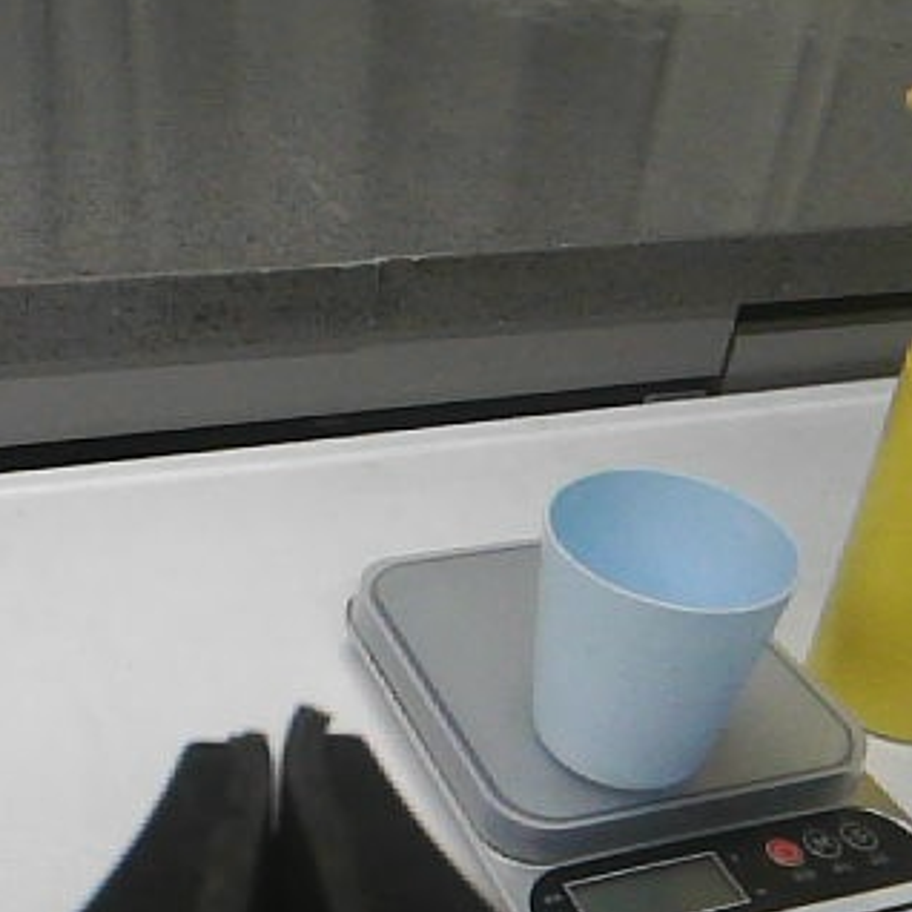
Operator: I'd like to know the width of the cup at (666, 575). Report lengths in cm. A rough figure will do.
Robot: about 7 centimeters
